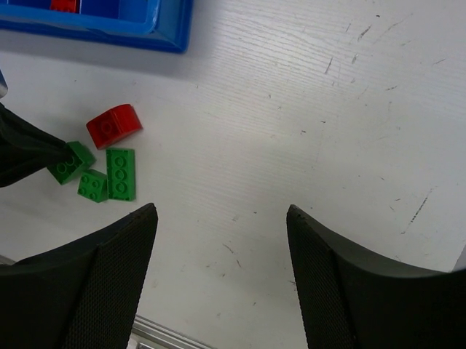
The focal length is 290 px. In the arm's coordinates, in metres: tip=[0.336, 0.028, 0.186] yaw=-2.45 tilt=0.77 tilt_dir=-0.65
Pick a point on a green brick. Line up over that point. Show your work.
Green brick: at (120, 159)
Going straight down, the gripper lands at: (261, 171)
Gap right in the picture ≈ -0.173 m
Gap up in the picture ≈ 0.009 m
Picture right, in the arm's axes = (cos(yaw), sin(yaw)) = (cos(-2.45), sin(-2.45)) = (-0.770, -0.638)
Picture up, in the arm's axes = (-sin(yaw), cos(yaw)) = (0.638, -0.770)
Move = gap right × picture right + gap up × picture up = -0.173 × (-0.770, -0.638) + 0.009 × (0.638, -0.770) = (0.139, 0.103) m
Goal = tip + move = (0.336, 0.028) + (0.139, 0.103) = (0.475, 0.131) m
Length of the move = √(0.139² + 0.103²) = 0.173 m
Lined up before moving (within 0.02 m)? 0.173 ≥ 0.02, so no
